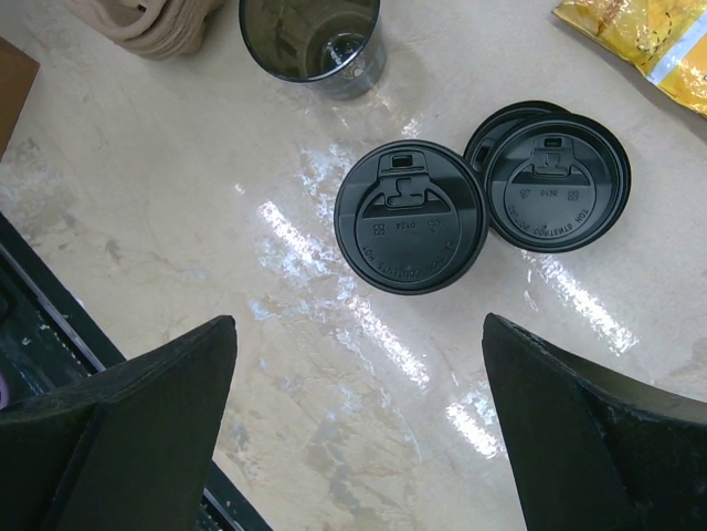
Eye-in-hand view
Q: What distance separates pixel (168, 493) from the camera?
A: About 9.8 cm from the camera.
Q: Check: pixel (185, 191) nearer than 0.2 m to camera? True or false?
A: false
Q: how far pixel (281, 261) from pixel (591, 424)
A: Best guess: 31.8 cm.
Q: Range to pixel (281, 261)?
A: The camera is 37.4 cm from pixel (281, 261).
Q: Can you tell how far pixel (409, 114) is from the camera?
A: The depth is 33.8 cm.
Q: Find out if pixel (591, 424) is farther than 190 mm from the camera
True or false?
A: false
